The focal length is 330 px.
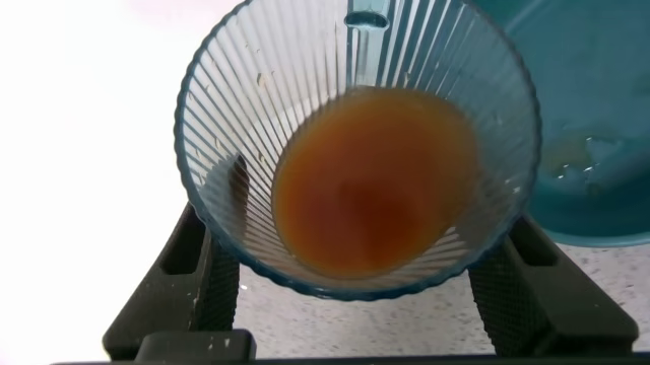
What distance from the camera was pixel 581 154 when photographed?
0.761ft

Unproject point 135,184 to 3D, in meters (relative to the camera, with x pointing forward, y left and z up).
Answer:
(0.431, 0.242, -0.004)

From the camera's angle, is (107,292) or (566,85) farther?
(107,292)

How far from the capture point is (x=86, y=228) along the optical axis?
0.452m

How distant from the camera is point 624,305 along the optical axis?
210mm

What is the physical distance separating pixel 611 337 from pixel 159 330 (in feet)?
0.291

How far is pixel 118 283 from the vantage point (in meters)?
0.457

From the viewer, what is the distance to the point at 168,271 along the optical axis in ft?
0.261

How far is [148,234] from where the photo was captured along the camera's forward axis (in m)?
0.439

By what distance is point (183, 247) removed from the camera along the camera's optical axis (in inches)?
3.37

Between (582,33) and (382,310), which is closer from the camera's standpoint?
(582,33)

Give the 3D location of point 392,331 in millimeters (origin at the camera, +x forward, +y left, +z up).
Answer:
(299, -68, -137)

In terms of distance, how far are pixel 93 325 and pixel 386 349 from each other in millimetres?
441

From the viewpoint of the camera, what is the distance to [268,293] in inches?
15.71

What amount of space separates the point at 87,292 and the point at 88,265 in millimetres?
42

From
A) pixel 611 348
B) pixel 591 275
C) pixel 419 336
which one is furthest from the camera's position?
pixel 419 336

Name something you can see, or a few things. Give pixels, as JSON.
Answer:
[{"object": "cup", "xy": [229, 112]}]
